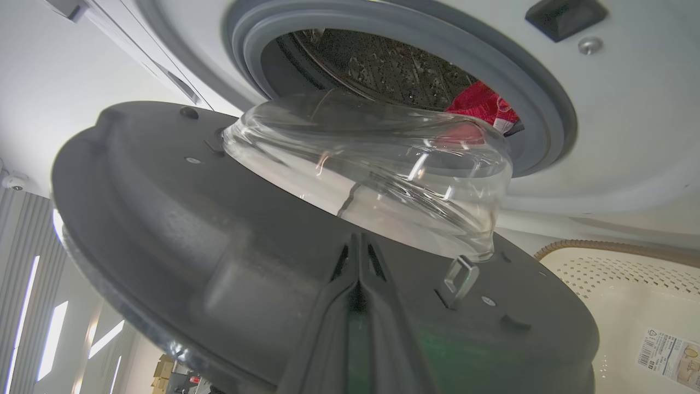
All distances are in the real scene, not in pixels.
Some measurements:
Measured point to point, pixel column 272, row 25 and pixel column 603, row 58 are 19.3 cm apart.
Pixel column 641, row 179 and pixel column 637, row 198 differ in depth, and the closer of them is pixel column 641, row 179.
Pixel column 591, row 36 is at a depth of 10.5 cm.
